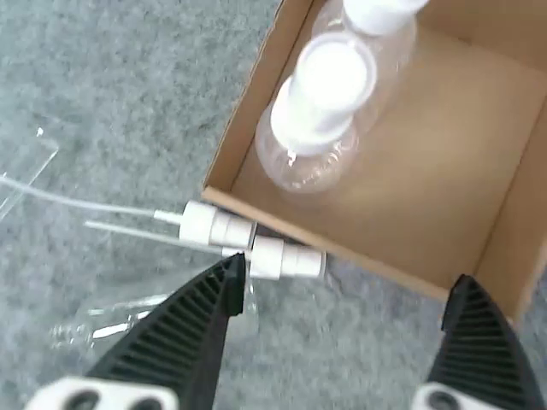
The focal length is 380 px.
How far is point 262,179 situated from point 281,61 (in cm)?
7.3

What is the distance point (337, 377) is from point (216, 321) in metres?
0.15

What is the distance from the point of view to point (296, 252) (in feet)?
0.72

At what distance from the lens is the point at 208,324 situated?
9.7 cm

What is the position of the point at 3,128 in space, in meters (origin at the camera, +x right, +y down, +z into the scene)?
(-0.195, -0.054, 0.270)

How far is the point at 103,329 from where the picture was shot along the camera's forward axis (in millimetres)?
238

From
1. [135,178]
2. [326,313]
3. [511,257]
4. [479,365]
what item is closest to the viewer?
[479,365]

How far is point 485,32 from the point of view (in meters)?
0.23

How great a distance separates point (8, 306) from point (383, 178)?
0.25 meters

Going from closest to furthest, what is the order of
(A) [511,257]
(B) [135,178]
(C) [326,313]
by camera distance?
(A) [511,257], (C) [326,313], (B) [135,178]

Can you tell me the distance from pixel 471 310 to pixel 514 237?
117mm

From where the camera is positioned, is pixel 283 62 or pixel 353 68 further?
pixel 283 62

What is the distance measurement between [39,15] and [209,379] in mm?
308

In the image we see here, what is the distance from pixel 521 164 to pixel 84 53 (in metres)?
0.30

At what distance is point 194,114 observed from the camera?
0.851ft

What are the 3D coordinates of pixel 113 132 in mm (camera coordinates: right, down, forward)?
(-114, -49, 262)

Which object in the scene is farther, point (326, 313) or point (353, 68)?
point (326, 313)

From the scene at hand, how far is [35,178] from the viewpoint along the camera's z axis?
0.26m

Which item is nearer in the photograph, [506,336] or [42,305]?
[506,336]

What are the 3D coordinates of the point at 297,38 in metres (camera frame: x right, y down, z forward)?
(0.010, -0.107, 0.248)

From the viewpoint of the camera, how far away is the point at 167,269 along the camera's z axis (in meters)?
0.24

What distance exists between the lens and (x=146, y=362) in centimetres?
8.2

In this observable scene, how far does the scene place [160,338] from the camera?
0.09 meters
